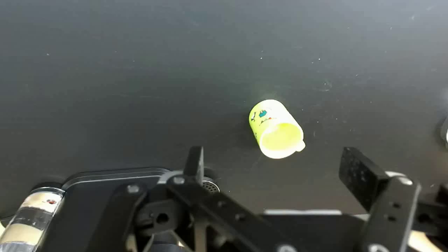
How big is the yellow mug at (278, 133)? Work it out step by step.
True size ≈ 12.5 cm
Opposite edges: (263, 100), (288, 155)
Size in the image = √((288 − 263)² + (155 − 100)²) = 60 px
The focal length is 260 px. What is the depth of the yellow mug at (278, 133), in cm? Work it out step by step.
Distance = focal length × true size ÷ size in the image = 260 × 12.5 ÷ 60 = 54.2 cm
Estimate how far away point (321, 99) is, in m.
0.57
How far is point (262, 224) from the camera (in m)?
0.08
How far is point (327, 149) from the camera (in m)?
0.66
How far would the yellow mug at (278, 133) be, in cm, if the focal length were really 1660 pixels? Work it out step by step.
Distance = focal length × true size ÷ size in the image = 1660 × 12.5 ÷ 60 = 345.8 cm
